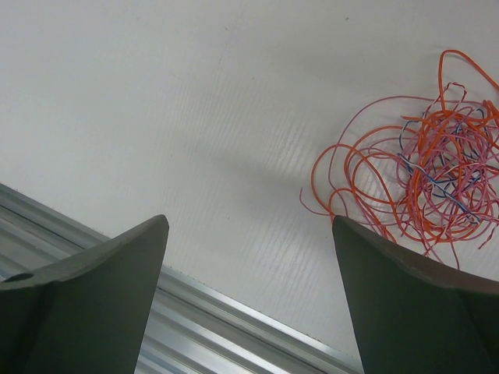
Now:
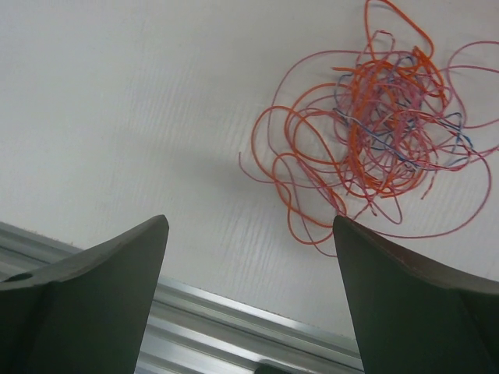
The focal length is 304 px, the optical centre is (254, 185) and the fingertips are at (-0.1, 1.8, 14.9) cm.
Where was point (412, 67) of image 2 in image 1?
[482, 119]
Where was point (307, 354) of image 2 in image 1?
out of view
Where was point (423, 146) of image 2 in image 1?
[486, 198]
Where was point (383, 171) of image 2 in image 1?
[441, 218]
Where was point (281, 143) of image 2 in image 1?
[339, 179]
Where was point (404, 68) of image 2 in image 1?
[473, 119]
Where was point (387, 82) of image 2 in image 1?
[455, 131]
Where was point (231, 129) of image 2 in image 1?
[293, 160]
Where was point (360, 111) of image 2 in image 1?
[424, 158]
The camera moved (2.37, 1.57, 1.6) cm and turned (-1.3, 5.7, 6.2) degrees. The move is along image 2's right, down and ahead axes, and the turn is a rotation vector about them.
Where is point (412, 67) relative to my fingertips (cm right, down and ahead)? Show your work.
Same point in image 1: (482, 119)
Lens distortion: small
Without the rotation = (482, 119) rotated by (1.3, -5.7, -6.2) degrees = (431, 95)
Parallax in y = 95 - 67 = 28 px
Pixels from centre = 95 - 185 = -90 px
Depth = (focal length × move down - pixels from centre × move ahead) / parallax = (304 × 1.57 - (-90) × 1.6) / 28 = (477.28 - (-144)) / 28 = 621.28 / 28 = 22.2 cm
Right of the camera = (x - centre x) × depth / focal length = (412 - 254) × 22.2 / 304 = 11.5 cm
Down from the camera = (y - centre y) × depth / focal length = (67 - 185) × 22.2 / 304 = -8.6 cm
From the fingertips = (right, down, depth) - fingertips = (11.5, -8.6, 22.2) - (-0.1, 1.8, 14.9) = (11.6, -10.4, 7.3) cm
Between the fingers? no
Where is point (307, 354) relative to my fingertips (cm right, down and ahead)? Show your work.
Same point in image 1: out of view, so can't triangulate
Estimated depth ≈ 26.7 cm
Right of the camera ≈ 4.7 cm
Down from the camera ≈ 15.2 cm
From the fingertips = (right, down, depth) - fingertips = (4.7, 15.2, 26.7) - (-0.1, 1.8, 14.9) = (4.8, 13.4, 11.8) cm
Between the fingers? no
